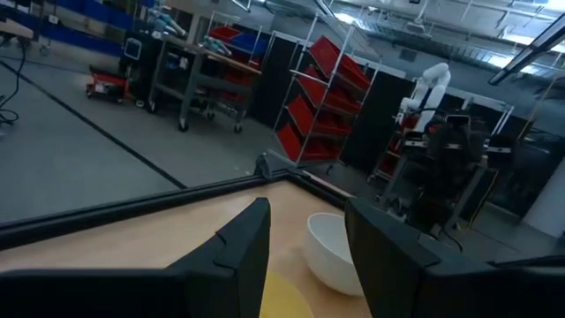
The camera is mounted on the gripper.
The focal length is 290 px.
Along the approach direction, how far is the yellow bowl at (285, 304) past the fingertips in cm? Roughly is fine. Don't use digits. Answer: Fifteen centimetres
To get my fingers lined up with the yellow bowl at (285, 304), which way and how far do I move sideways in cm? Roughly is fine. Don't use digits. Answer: Left one centimetre
